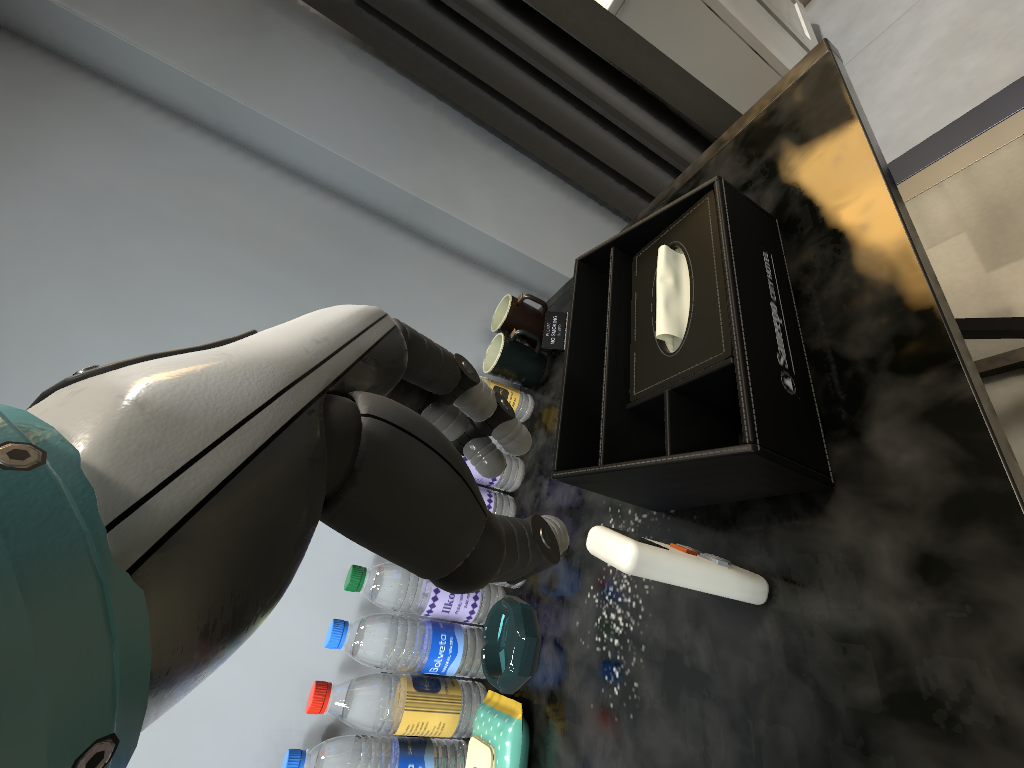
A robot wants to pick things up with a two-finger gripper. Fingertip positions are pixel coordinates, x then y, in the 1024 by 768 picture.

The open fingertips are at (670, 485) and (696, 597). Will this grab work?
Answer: No

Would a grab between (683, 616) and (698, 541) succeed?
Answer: No

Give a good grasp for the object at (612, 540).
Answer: [[633, 587], [648, 523]]

